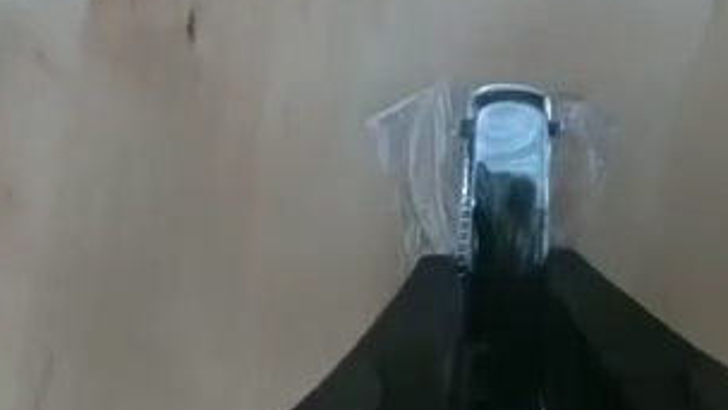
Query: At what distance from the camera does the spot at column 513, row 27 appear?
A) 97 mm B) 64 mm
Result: A
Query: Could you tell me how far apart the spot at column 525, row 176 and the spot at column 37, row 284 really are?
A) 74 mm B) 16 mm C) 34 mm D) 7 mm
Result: A
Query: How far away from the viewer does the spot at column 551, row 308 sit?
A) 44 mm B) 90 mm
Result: B
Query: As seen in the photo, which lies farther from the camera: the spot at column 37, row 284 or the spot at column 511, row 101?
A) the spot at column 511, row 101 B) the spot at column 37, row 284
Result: B
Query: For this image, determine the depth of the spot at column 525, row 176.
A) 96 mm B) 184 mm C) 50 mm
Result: A
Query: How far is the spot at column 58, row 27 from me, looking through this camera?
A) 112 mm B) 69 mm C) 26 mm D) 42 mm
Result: A
